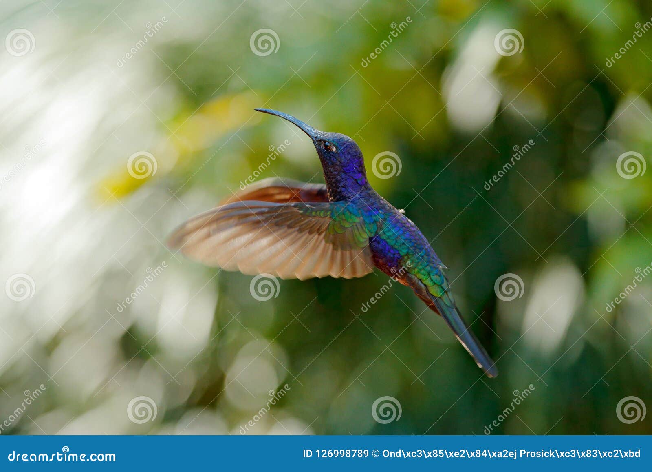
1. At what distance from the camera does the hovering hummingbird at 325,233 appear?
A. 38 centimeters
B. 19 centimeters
A
